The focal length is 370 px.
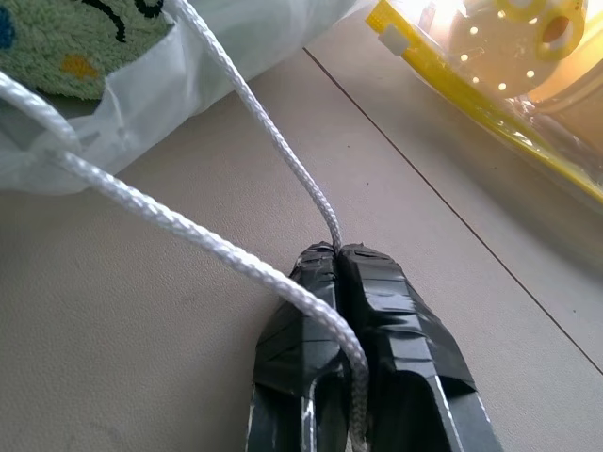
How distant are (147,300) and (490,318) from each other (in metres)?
0.101

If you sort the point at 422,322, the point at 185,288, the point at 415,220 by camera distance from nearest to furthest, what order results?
the point at 422,322 < the point at 185,288 < the point at 415,220

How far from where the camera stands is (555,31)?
0.157 m

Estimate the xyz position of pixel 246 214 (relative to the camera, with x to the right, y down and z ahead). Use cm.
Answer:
(-1.4, -0.3, 11.0)

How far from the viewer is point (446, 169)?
6.15 inches

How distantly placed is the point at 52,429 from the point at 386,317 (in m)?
0.069

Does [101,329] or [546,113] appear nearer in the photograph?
[101,329]

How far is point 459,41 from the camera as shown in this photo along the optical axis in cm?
16.9

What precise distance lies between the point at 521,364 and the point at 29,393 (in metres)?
0.126

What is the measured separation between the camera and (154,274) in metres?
0.095

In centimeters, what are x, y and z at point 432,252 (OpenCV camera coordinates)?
(4.6, 1.0, 12.6)

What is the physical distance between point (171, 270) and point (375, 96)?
0.392 ft

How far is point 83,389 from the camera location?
0.078 metres

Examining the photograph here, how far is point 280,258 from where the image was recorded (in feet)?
0.351

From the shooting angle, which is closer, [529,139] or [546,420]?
[546,420]

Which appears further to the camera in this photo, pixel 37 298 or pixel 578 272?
pixel 578 272

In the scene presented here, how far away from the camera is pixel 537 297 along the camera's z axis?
131 millimetres

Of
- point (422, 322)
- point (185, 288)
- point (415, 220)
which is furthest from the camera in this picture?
point (415, 220)

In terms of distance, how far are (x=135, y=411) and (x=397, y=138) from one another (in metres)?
0.132

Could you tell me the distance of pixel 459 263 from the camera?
0.128m

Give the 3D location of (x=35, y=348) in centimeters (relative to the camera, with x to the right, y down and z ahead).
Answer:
(-5.5, 2.7, 8.0)

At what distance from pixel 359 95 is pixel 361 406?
134 mm

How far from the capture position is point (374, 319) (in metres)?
0.063
